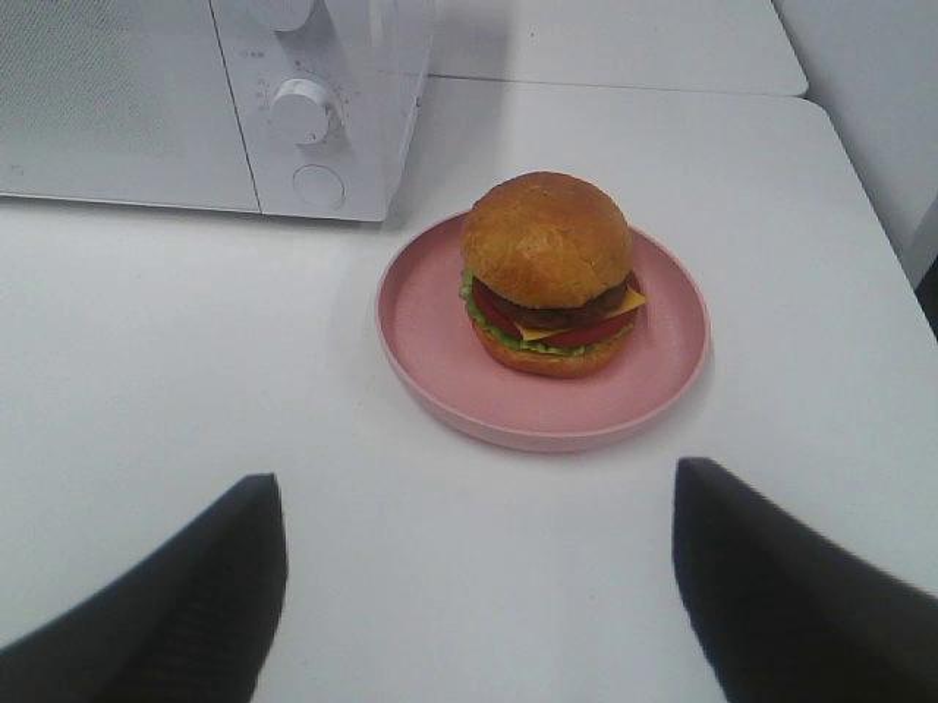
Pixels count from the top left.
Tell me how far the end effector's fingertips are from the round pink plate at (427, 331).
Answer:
~0.355m
